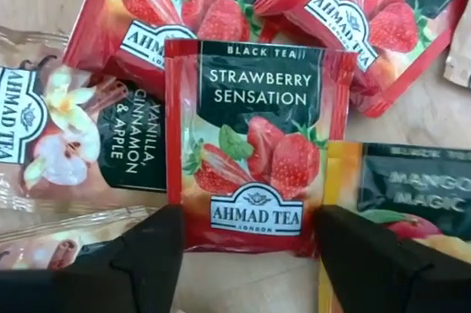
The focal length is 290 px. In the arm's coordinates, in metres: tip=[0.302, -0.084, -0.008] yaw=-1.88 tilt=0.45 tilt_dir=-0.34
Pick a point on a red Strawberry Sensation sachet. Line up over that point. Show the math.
Red Strawberry Sensation sachet: at (261, 133)
Where the gripper would land: (250, 210)
Error right in the image ≈ 0.001 m
Error up in the image ≈ 0.026 m
Image right, in the arm's axes = (cos(yaw), sin(yaw)) = (cos(-1.88), sin(-1.88)) = (-0.304, -0.953)
Image up, in the arm's axes = (-sin(yaw), cos(yaw)) = (0.953, -0.304)
Move = error right · image right + error up · image up = 0.001 · (-0.304, -0.953) + 0.026 · (0.953, -0.304) = (0.024, -0.009) m
New position = tip + move = (0.302, -0.084) + (0.024, -0.009) = (0.326, -0.093) m
Length of the move = √(0.024² + (-0.009)²) = 0.026 m
Lined up before the move (within 0.02 m)? 0.026 ≥ 0.02, so no
